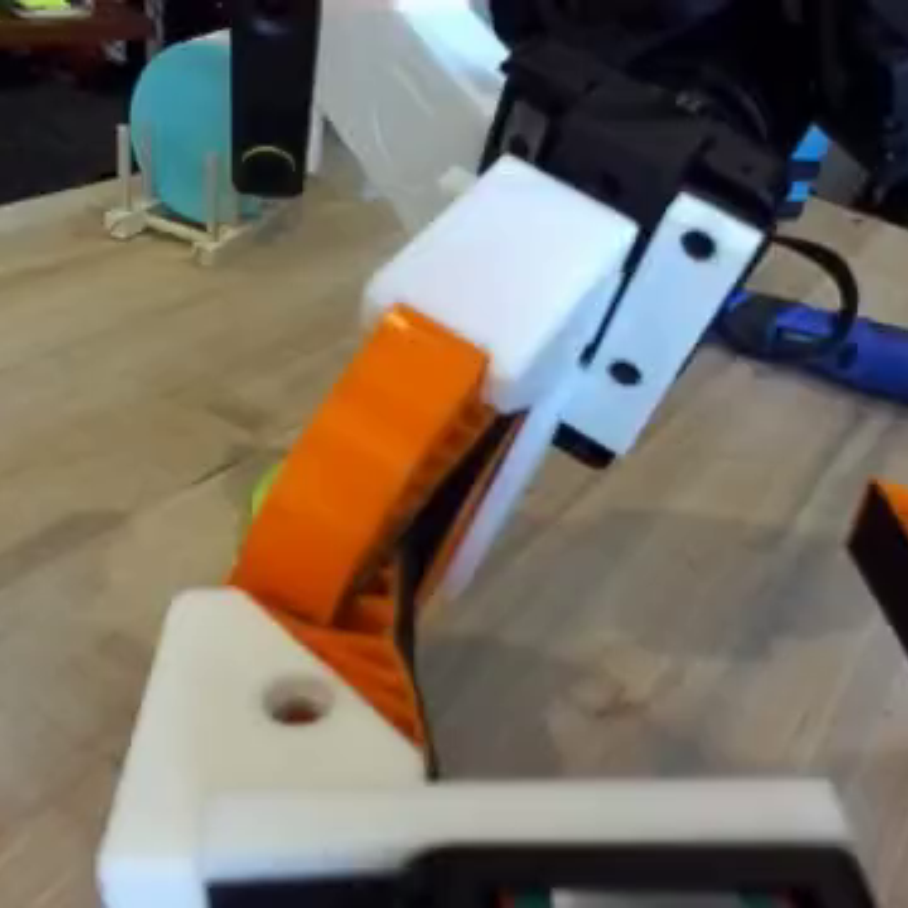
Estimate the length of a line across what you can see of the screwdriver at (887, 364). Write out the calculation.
Real size ≈ 4.6 cm
Edges: (879, 398), (897, 327)
Size in pixels = √((897 - 879)² + (398 - 327)²) = 73 px
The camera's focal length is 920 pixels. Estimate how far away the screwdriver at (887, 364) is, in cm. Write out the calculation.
Depth = focal length × real size / size in pixels = 920 × 4.6 / 73 = 58.0 cm
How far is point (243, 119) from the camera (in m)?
0.30
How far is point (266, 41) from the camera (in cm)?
27.8
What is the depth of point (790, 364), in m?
0.62
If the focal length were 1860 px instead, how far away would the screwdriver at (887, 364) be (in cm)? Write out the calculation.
Depth = focal length × real size / size in pixels = 1860 × 4.6 / 73 = 117.2 cm
